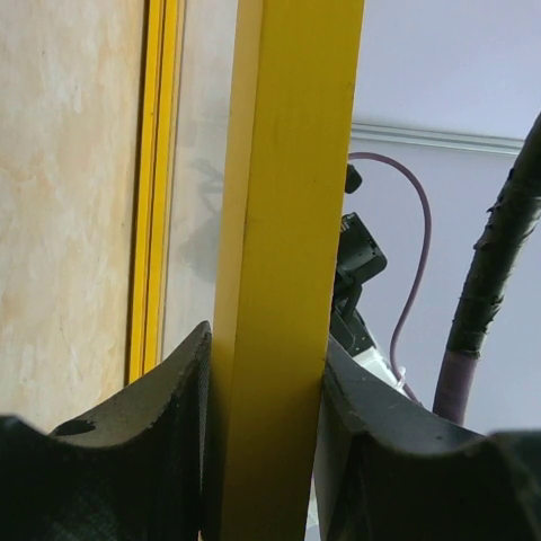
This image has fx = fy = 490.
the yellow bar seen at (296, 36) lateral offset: 0.6 cm right
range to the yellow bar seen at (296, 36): 8.6 cm
